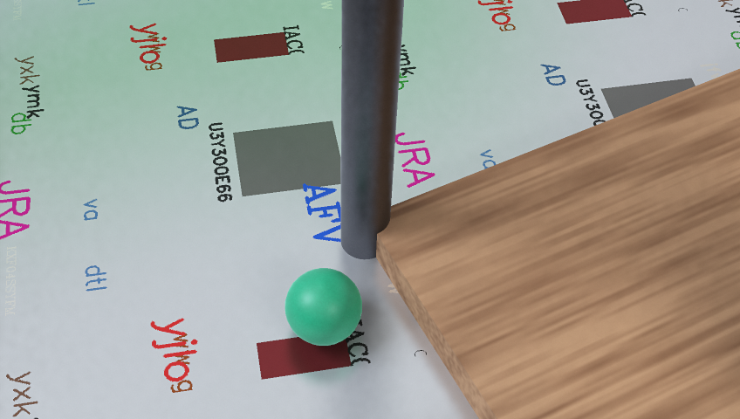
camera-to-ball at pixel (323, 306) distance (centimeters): 39.6
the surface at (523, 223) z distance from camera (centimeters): 43.6
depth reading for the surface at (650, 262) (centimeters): 42.6
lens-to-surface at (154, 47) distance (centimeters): 51.8
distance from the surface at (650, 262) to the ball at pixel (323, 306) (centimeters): 13.3
